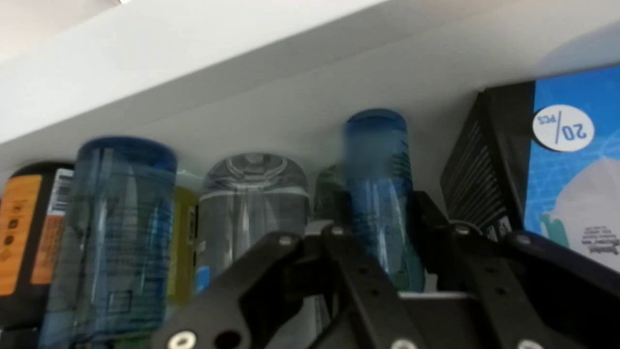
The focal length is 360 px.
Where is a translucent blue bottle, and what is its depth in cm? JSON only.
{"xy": [378, 166], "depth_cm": 15.5}
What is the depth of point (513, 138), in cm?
14.2
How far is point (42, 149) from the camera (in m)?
0.174
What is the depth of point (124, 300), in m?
0.149
